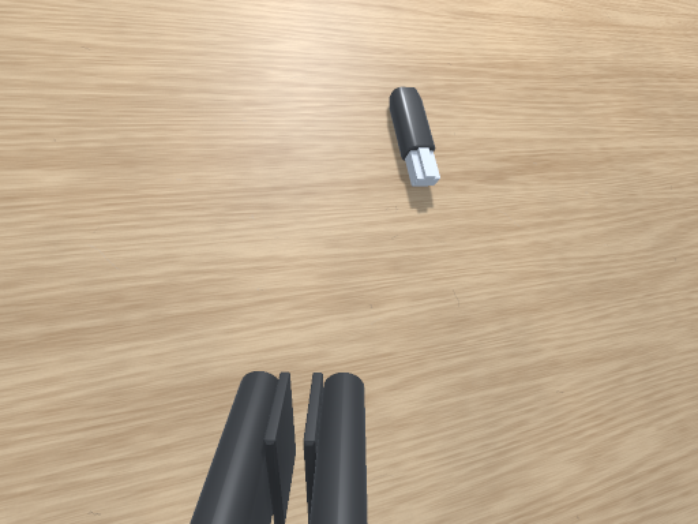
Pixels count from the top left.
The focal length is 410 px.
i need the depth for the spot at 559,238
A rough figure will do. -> I'd estimate 20cm.
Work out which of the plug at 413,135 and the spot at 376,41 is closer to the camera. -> That's the plug at 413,135.
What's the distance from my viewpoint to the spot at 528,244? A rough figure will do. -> Its depth is about 20cm.
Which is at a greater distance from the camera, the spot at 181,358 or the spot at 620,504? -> The spot at 620,504, by depth.
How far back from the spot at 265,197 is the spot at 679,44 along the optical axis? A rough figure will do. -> Around 12cm deeper.
